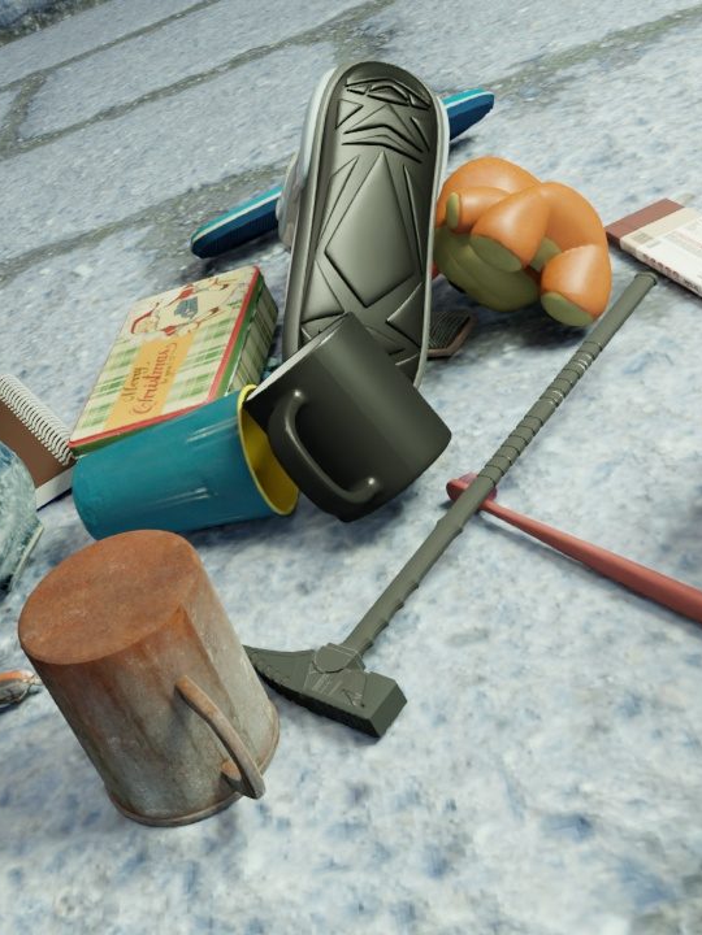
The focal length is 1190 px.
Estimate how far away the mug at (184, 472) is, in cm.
71.6
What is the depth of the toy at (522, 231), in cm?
77.3
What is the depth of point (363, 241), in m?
0.743
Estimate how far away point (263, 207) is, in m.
1.002
